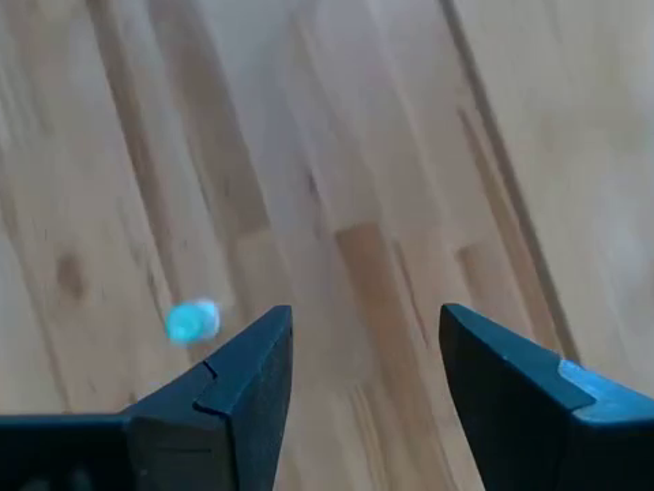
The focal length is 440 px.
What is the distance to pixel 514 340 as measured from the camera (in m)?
0.084

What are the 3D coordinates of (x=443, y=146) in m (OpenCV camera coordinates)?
(0.099, -0.084, 0.375)

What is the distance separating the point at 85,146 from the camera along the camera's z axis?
341 mm

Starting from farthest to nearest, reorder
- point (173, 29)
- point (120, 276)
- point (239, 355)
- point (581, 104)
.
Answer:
point (173, 29) → point (120, 276) → point (581, 104) → point (239, 355)

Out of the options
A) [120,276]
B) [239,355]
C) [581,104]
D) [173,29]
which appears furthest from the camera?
[173,29]

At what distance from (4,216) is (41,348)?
10.2 centimetres

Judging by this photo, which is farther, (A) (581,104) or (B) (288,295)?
(B) (288,295)

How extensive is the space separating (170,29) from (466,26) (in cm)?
24.8

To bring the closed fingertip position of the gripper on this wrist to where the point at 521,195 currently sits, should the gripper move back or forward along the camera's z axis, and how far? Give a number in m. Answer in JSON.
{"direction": "forward", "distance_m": 0.108}

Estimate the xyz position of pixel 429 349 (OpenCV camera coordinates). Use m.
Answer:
(0.083, 0.084, 0.355)

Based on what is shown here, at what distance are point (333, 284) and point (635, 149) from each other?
8.49 inches

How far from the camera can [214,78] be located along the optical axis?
35.8 cm

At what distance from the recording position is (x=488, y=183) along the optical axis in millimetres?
377

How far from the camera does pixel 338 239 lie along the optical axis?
0.356 m

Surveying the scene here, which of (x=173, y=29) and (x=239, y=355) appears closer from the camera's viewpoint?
(x=239, y=355)

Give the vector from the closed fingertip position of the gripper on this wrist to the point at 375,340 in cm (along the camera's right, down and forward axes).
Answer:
(2.7, 5.7, 24.2)

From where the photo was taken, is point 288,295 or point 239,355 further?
point 288,295

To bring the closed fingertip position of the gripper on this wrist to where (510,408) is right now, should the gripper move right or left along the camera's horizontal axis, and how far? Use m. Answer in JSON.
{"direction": "right", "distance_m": 0.019}

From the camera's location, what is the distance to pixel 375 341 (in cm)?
35.1

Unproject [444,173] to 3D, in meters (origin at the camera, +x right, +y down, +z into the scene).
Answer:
(0.100, -0.060, 0.373)

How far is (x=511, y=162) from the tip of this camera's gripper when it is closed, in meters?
0.148

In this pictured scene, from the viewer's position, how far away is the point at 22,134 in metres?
0.336

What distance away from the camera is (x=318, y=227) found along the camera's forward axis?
0.355m

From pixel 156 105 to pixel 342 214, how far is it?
6.77 inches

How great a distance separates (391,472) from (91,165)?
33.2 centimetres

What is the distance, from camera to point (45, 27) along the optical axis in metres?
0.347

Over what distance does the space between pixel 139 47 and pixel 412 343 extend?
323 millimetres
